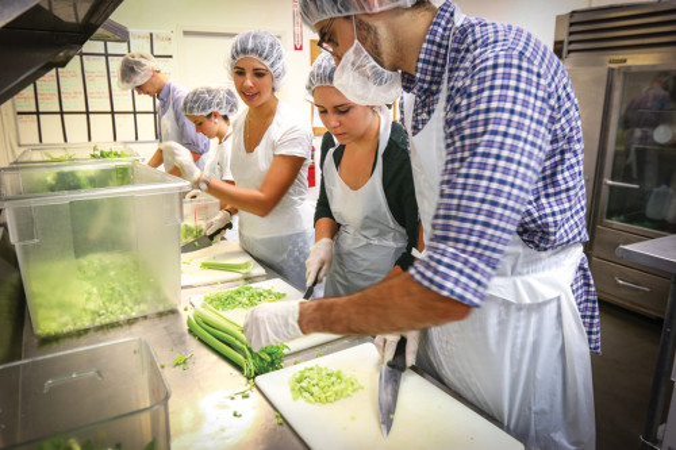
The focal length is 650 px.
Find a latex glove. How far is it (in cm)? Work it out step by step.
Location: (272, 323)
Endpoints: (245, 335), (304, 300)
Span in pixels = sqrt((304 - 245)^2 + (335 - 300)^2) = 69 px
True span ≈ 13.9 cm
Depth = focal length * true span / span in pixels = 650 * 13.9 / 69 = 130.9 cm
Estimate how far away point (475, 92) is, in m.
1.070
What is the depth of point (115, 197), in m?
1.592
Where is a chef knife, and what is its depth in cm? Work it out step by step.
Location: (391, 387)
Endpoints: (383, 434), (402, 337)
Span in pixels = sqrt((402 - 383)^2 + (434 - 337)^2) = 99 px
True span ≈ 21.4 cm
Depth = focal length * true span / span in pixels = 650 * 21.4 / 99 = 140.5 cm
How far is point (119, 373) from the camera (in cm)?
120.1
